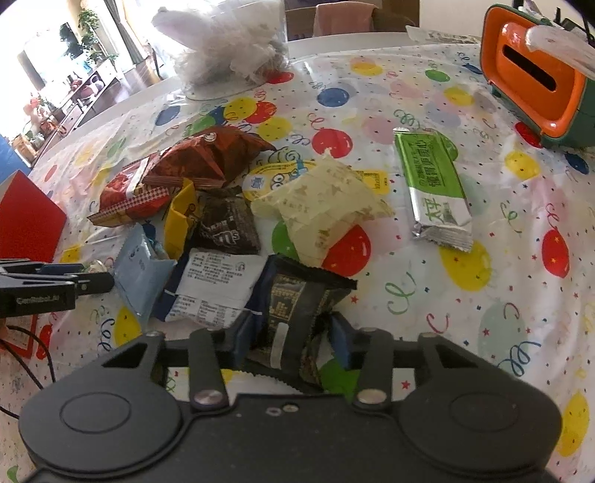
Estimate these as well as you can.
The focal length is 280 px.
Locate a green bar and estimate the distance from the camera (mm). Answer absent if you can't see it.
(x=435, y=185), 187 millimetres
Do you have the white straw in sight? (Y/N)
N.
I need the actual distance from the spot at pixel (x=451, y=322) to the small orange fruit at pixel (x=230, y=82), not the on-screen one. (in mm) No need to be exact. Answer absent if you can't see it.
absent
